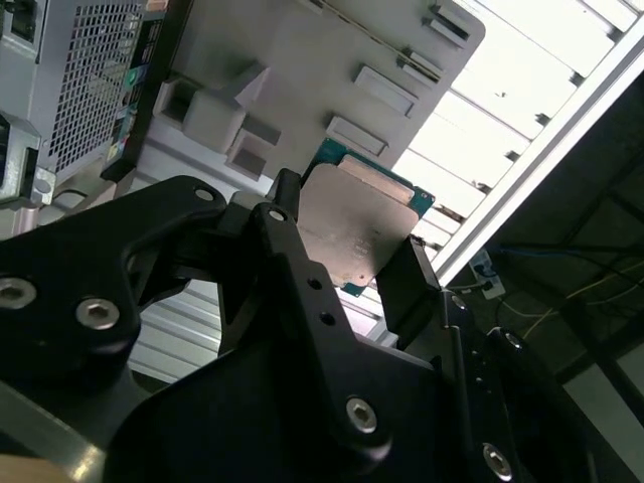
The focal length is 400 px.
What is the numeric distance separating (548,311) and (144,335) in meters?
1.497

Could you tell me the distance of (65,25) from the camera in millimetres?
197

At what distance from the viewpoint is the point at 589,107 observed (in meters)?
0.352

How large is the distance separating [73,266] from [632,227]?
165.1cm

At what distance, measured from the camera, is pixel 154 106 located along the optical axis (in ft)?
1.148

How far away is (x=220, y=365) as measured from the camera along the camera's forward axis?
0.221 ft

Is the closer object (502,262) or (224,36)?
(224,36)

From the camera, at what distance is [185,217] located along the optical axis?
0.304 ft

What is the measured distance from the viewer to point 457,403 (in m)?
0.077

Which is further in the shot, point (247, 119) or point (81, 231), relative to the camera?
point (247, 119)

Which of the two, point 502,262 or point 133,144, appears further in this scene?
point 502,262

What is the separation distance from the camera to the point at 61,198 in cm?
30.0

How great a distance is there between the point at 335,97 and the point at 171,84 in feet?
0.449

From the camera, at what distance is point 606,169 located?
1219 mm

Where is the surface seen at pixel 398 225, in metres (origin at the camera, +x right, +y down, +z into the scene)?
(0.028, -0.005, 0.143)

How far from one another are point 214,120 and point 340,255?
0.125 meters

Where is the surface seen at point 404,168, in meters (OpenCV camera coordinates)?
(0.082, -0.069, 0.389)

